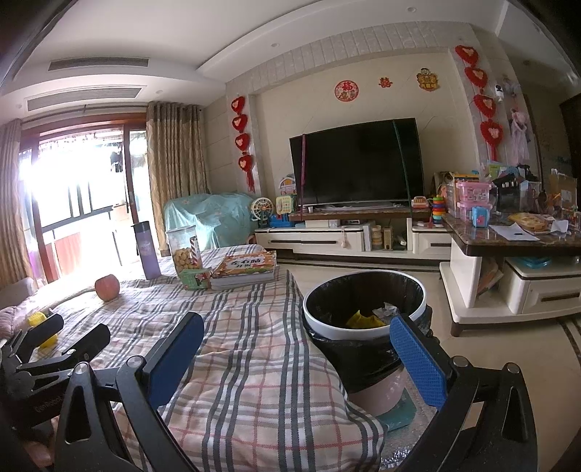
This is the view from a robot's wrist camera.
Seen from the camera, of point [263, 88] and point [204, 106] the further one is point [204, 106].
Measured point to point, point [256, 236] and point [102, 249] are 2.8 m apart.
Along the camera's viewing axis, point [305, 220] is 2.0 m out.
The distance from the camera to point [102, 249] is 2.7 m.
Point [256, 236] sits 2.3 m from the camera.
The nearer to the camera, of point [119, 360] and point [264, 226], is point [119, 360].
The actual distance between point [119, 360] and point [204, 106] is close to 3.5 m.
